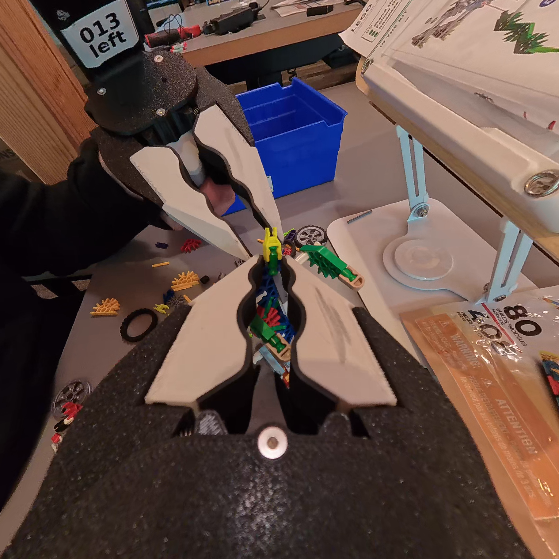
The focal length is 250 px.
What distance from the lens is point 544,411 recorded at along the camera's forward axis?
0.190m

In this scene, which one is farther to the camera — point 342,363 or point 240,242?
point 240,242

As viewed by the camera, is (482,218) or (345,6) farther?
(345,6)

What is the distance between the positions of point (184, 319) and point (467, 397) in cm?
22.6

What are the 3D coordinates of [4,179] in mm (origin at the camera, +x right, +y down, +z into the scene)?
(-346, -125, 305)

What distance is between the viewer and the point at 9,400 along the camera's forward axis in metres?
0.232

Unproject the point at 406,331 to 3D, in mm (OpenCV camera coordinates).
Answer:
(128, 53, 252)

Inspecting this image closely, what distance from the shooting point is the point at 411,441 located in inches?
2.18

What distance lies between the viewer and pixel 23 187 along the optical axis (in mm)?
317

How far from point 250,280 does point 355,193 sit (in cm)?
35.1

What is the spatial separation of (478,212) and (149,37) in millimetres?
934

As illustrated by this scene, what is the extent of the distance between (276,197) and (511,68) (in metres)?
0.321

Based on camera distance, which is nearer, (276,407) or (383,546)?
(383,546)

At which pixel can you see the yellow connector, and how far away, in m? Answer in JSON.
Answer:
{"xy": [271, 242], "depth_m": 0.145}

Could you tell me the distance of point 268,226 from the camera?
0.152 metres

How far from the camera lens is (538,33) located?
13.0cm

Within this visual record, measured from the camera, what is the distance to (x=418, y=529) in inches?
1.58

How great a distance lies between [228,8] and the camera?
1.126 m
